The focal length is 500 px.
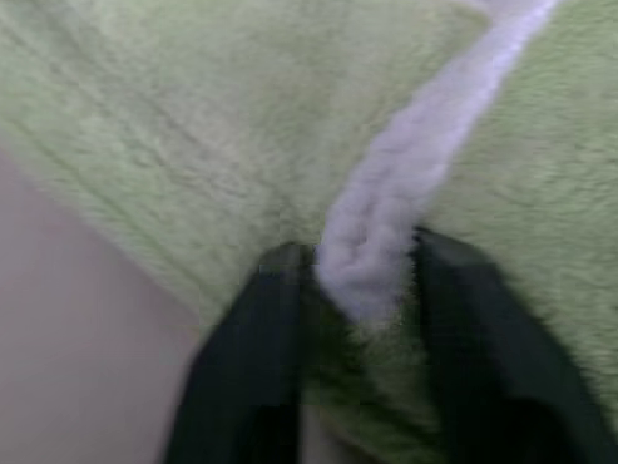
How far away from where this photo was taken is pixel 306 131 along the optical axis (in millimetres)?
104

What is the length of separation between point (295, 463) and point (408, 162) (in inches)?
2.15

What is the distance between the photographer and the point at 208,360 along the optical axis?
0.216 ft

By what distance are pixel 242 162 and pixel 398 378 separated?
0.169 feet

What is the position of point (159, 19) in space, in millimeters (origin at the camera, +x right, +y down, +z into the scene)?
(-37, -53, 122)

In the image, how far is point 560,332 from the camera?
0.249 feet

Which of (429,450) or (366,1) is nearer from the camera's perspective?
(429,450)

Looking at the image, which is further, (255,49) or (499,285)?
(255,49)

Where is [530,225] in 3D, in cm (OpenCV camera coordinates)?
(3.8, -0.1, 8.4)

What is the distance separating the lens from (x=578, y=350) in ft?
0.24

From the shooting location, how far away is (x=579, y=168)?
86 mm

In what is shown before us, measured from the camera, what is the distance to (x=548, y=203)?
8.5cm

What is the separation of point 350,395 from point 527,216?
43 mm

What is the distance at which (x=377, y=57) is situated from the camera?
4.34 inches

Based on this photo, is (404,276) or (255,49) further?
(255,49)

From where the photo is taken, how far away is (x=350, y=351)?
0.08 m

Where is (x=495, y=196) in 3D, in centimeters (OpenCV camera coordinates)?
(3.3, -0.6, 8.7)

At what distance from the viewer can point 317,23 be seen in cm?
11.8

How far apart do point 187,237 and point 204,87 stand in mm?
37

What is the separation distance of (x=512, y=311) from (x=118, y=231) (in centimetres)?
7.7

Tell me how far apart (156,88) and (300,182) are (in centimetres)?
4.1
